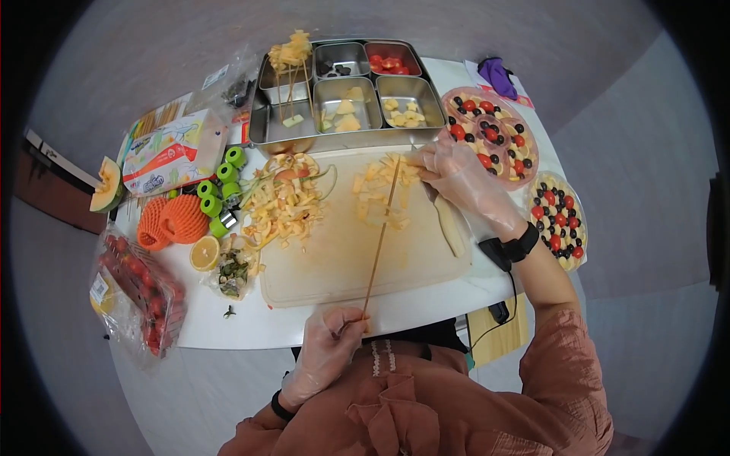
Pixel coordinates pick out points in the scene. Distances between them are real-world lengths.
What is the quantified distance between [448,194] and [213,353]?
113.2 cm

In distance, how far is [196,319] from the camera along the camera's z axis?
0.291m

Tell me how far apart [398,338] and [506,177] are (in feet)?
1.238

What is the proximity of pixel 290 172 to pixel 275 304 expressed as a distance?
20.4 cm

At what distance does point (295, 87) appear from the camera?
14.09 inches

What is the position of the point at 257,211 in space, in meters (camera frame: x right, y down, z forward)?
(-0.168, -0.032, 0.329)

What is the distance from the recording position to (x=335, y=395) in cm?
23.2

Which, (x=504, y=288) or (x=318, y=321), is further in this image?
(x=504, y=288)

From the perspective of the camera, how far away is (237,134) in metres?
0.377

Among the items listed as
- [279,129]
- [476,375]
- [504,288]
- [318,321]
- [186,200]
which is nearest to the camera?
[318,321]

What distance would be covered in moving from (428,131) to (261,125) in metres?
0.315

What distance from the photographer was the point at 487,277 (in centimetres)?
35.5

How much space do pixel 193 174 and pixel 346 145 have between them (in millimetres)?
268

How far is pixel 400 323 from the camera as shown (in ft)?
1.074

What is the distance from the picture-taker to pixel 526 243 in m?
0.267

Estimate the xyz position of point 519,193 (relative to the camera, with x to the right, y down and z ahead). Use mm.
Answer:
(307, -78, 399)

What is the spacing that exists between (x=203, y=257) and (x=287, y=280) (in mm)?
139

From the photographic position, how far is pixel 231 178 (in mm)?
329

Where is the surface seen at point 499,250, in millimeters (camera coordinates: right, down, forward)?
(200, 27, 319)

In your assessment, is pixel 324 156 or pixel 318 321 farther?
pixel 324 156

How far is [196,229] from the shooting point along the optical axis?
0.948 feet

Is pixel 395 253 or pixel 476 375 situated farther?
pixel 476 375

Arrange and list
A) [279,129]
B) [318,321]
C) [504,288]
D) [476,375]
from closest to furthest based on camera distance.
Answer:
[318,321] → [504,288] → [279,129] → [476,375]
